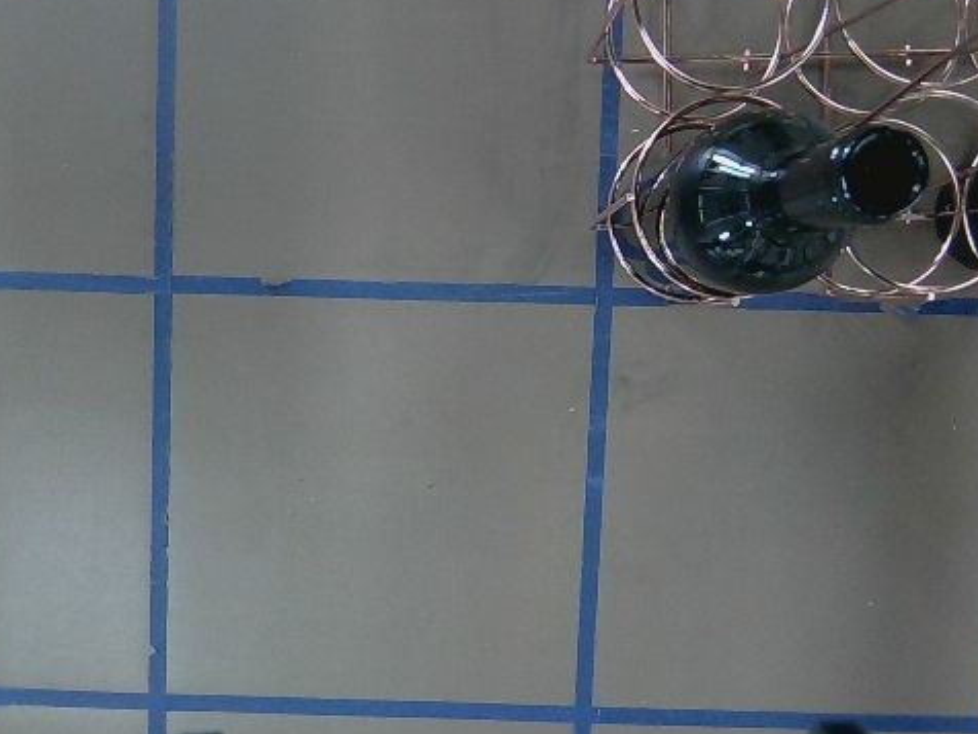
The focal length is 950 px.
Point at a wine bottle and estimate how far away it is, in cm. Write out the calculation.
Pixel: (761, 202)
Endpoints: (731, 118), (835, 255)
Size in pixels = sqrt((835 - 731)**2 + (255 - 118)**2) = 172 px
Physical size ~ 6.6 cm
Depth = focal length * physical size / size in pixels = 950 * 6.6 / 172 = 36.5 cm
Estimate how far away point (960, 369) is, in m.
0.528
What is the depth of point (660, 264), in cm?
41.7
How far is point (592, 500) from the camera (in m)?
0.536
